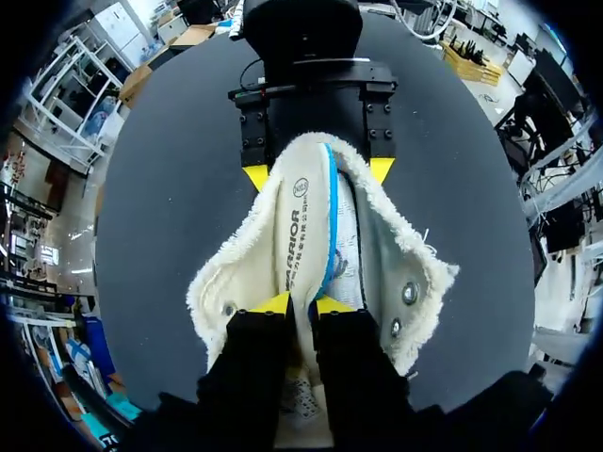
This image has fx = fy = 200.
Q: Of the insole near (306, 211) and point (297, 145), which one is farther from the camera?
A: point (297, 145)
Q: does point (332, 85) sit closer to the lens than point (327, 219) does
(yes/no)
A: No
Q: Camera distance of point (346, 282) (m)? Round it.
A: 0.12
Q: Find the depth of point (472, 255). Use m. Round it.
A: 0.14
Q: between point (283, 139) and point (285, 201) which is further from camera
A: point (283, 139)
